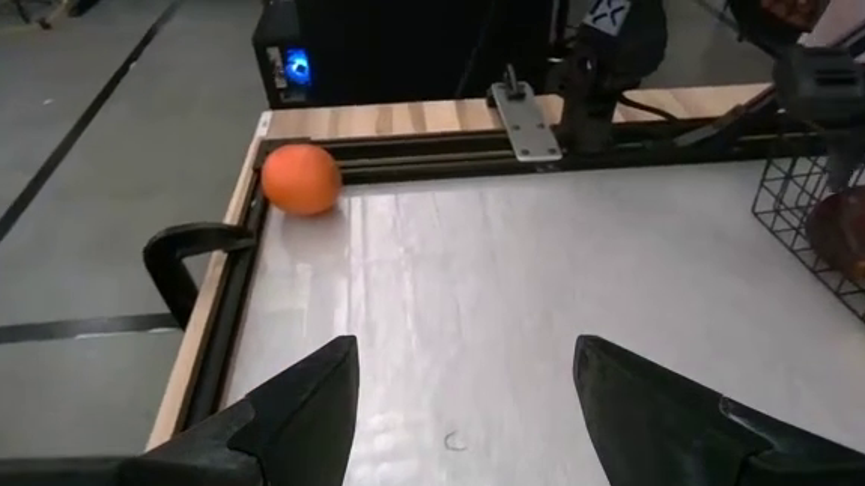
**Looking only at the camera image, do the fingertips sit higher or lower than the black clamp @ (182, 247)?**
The fingertips are lower in the camera image.

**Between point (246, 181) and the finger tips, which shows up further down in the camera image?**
In the camera image, the finger tips appear further down.

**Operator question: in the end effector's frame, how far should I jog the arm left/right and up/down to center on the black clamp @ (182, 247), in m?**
Move the gripper 0.230 meters to the left and 0.072 meters down.

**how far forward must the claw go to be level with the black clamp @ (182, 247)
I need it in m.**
That'd be 0.328 meters.

